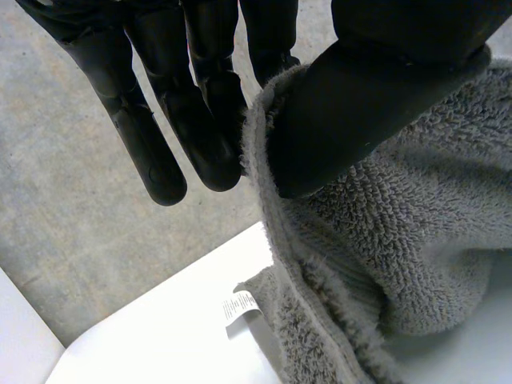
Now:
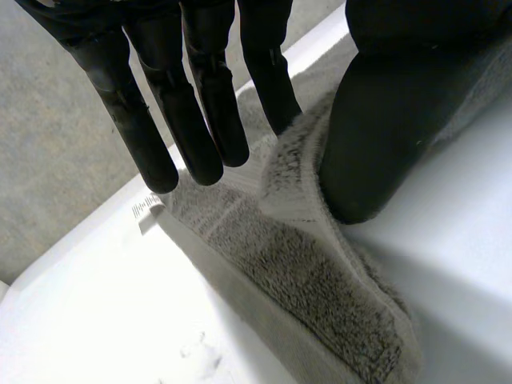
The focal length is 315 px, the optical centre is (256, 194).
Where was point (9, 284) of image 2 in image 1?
[65, 346]
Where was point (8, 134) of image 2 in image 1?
[105, 193]
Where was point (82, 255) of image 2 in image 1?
[146, 340]
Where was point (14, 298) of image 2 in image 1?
[66, 368]
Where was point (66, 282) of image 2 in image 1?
[126, 373]
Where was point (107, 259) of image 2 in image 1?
[177, 360]
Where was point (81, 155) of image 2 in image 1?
[164, 222]
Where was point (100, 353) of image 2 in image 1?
out of view
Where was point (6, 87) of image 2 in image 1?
[116, 151]
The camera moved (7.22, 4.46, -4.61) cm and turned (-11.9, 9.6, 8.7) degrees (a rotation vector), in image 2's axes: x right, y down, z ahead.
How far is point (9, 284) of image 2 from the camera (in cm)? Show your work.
Same point in image 1: (65, 346)
Lens distortion: small
With the camera's turn undone = (65, 346) rotated by (11.9, -9.6, -8.7) degrees = (28, 315)
Disparity in y = 315 - 284 = 31 px
Pixels from centre = 315 - 194 = 121 px
Depth = (focal length * move down - pixels from centre * move ahead) / disparity = (315 * 4.46 - 121 * (-4.61)) / 31 = (1404.9 - (-557.81)) / 31 = 1962.71 / 31 = 63.3 cm
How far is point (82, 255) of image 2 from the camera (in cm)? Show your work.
Same point in image 1: (146, 340)
Lens distortion: small
With the camera's turn undone = (146, 340) rotated by (11.9, -9.6, -8.7) degrees = (113, 292)
Disparity in y = 292 - 255 = 37 px
Pixels from centre = 292 - 194 = 98 px
Depth = (focal length * move down - pixels from centre * move ahead) / disparity = (315 * 4.46 - 98 * (-4.61)) / 37 = (1404.9 - (-451.78)) / 37 = 1856.68 / 37 = 50.2 cm
